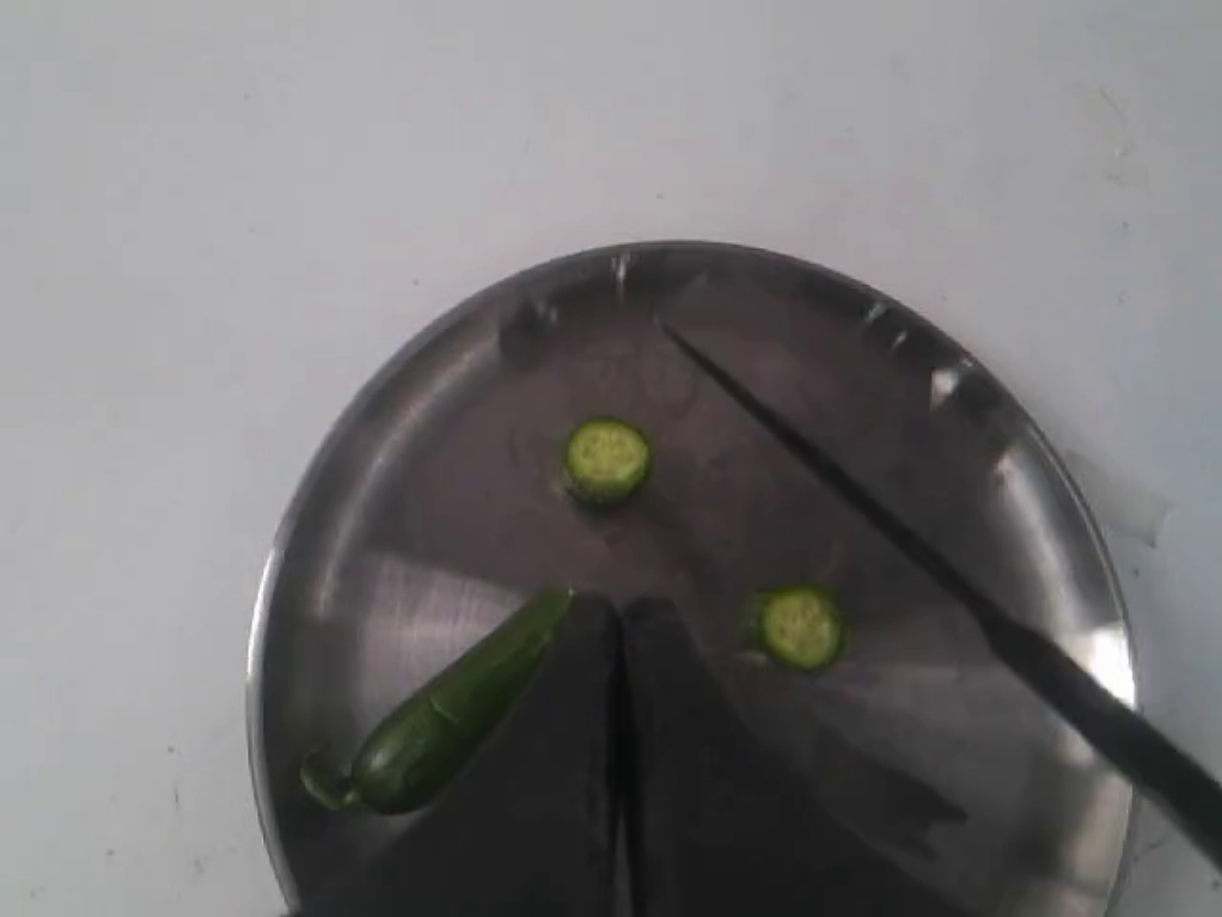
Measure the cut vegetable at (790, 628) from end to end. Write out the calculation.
Actual span ≈ 2.7 cm
Opposite edges: (753, 628), (842, 628)
Span in the image = 842 − 753 = 89 px
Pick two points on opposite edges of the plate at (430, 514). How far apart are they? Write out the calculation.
Actual span ≈ 26.8 cm
Opposite edges: (266, 567), (1116, 584)
Span in the image = √((1116 − 266)² + (584 − 567)²) = 850 px
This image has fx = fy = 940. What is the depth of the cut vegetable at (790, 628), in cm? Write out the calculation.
Distance from the camera = focal length × actual span ÷ span in the image = 940 × 2.7 ÷ 89 = 28.5 cm
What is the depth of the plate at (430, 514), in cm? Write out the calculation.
Distance from the camera = focal length × actual span ÷ span in the image = 940 × 26.8 ÷ 850 = 29.6 cm
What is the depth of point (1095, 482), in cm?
34.1
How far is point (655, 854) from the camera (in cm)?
6.7
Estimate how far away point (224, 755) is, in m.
0.248
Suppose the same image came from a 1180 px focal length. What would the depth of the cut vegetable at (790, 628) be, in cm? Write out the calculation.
Distance from the camera = focal length × actual span ÷ span in the image = 1180 × 2.7 ÷ 89 = 35.8 cm
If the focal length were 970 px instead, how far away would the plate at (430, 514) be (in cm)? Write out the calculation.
Distance from the camera = focal length × actual span ÷ span in the image = 970 × 26.8 ÷ 850 = 30.6 cm
